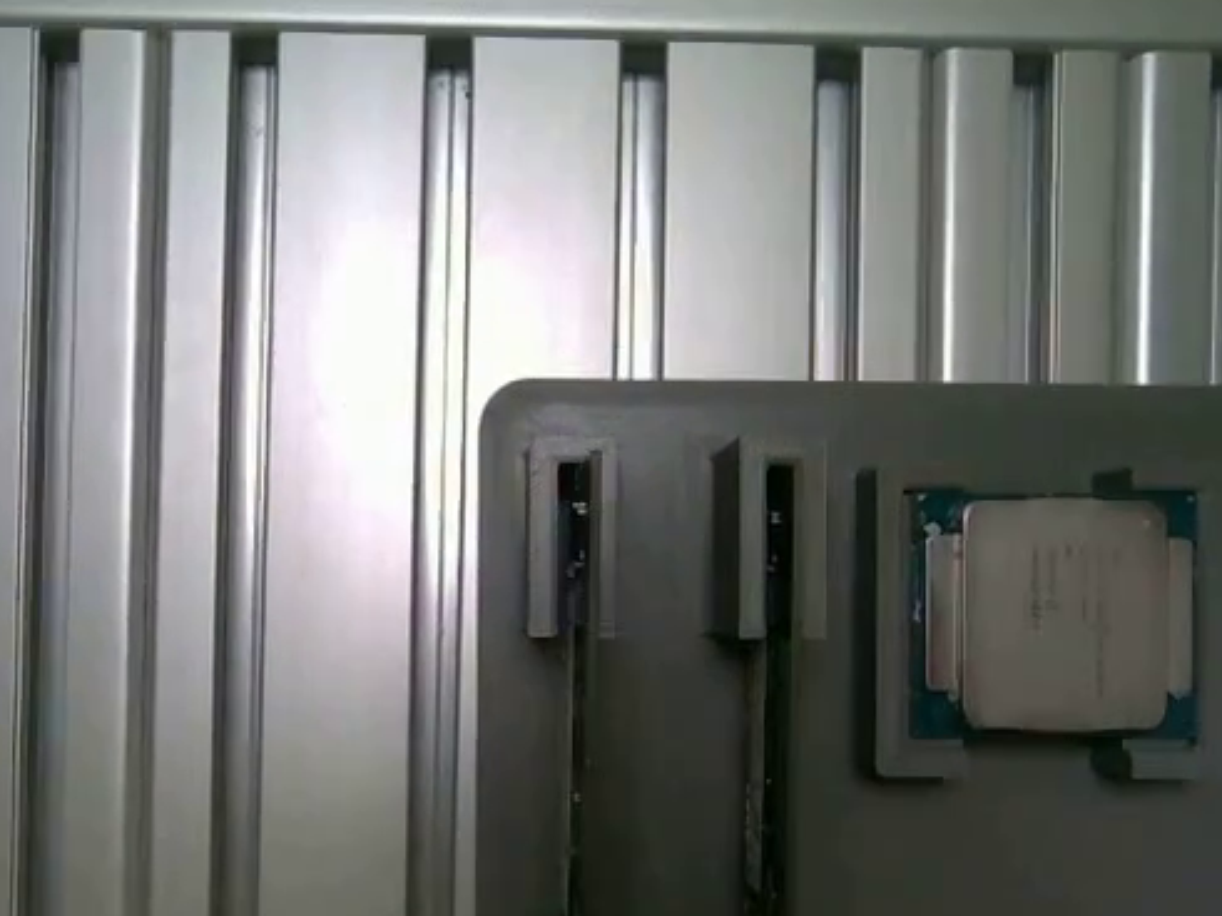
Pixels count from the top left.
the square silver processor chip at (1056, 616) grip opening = 39 millimetres
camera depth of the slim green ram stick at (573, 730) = 190 millimetres
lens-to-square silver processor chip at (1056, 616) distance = 176 millimetres
